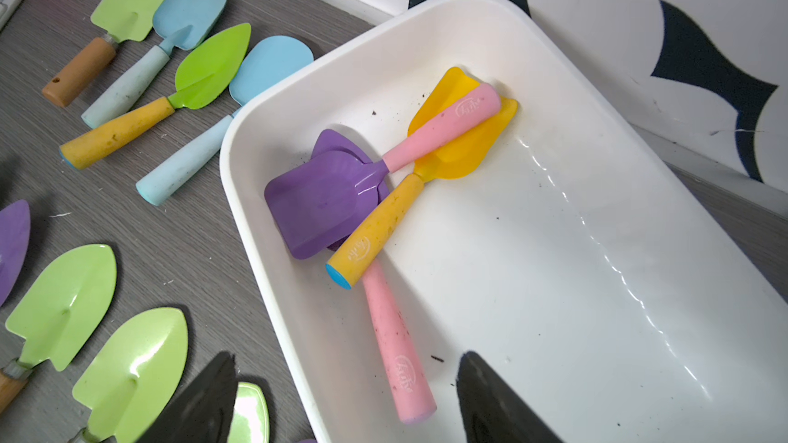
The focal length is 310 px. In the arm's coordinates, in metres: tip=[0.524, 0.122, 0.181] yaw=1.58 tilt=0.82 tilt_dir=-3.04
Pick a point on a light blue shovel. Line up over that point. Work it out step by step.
Light blue shovel: at (187, 14)
Going straight down, the gripper lands at: (372, 334)
Gap right in the picture: about -0.203 m
Gap up in the picture: about 0.305 m
Picture right, in the arm's axes = (cos(yaw), sin(yaw)) = (cos(1.58), sin(1.58)) = (-0.009, 1.000)
Picture up, in the arm's axes = (-sin(yaw), cos(yaw)) = (-1.000, -0.009)
Move = gap right * picture right + gap up * picture up = -0.203 * (-0.009, 1.000) + 0.305 * (-1.000, -0.009) = (-0.303, -0.206) m
Goal = tip + move = (0.524, 0.122) + (-0.303, -0.206) = (0.221, -0.084) m
Distance to move = sqrt((-0.303)^2 + (-0.206)^2) = 0.366 m
Lined up before moving (within 0.02 m)? 0.366 >= 0.02, so no
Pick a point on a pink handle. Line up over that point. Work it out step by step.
Pink handle: at (479, 105)
Going straight down, the gripper lands at: (372, 334)
Gap right in the picture: about 0.085 m
Gap up in the picture: about 0.152 m
Picture right, in the arm's axes = (cos(yaw), sin(yaw)) = (cos(1.58), sin(1.58)) = (-0.009, 1.000)
Picture up, in the arm's axes = (-sin(yaw), cos(yaw)) = (-1.000, -0.009)
Move = gap right * picture right + gap up * picture up = 0.085 * (-0.009, 1.000) + 0.152 * (-1.000, -0.009) = (-0.153, 0.084) m
Goal = tip + move = (0.524, 0.122) + (-0.153, 0.084) = (0.371, 0.206) m
Distance to move = sqrt((-0.153)^2 + 0.084^2) = 0.175 m
Lined up before moving (within 0.02 m)? 0.175 >= 0.02, so no
